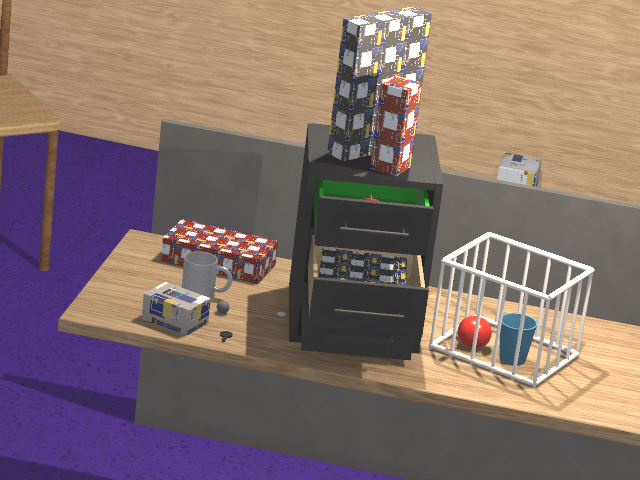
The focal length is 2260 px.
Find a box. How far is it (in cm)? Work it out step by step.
Location: (176, 308)
Edges: (143, 296), (208, 320)
Span in the image = √((208 − 143)² + (320 − 296)²) = 69 px
Actual span ≈ 14.7 cm
Depth = focal length × actual span ÷ span in the image = 2260 × 14.7 ÷ 69 = 481.5 cm
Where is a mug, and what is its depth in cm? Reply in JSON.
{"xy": [203, 274], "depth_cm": 490.3}
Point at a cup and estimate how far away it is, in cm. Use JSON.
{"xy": [512, 336], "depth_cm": 478.0}
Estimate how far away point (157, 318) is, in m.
4.798
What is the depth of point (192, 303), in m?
4.778
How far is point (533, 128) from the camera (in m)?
7.081
